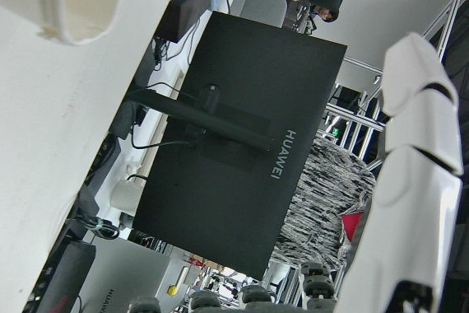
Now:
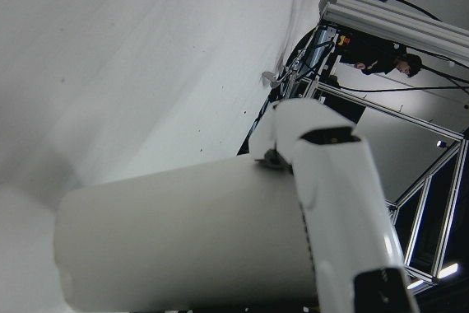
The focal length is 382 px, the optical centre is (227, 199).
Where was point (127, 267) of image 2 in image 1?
out of view
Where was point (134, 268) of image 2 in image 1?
out of view
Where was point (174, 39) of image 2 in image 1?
out of view
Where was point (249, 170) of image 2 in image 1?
out of view
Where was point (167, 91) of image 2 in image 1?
out of view
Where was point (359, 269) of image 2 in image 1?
moved
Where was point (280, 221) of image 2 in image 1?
out of view
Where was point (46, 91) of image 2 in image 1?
out of view
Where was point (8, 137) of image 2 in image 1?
out of view
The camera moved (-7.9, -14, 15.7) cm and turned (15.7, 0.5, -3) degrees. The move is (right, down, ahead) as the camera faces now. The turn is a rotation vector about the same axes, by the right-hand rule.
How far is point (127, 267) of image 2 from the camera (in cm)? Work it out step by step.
In image 1: out of view, so can't triangulate
Depth ~ 12.8 cm
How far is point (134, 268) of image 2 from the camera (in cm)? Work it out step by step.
In image 1: out of view, so can't triangulate
Depth ~ 12.7 cm
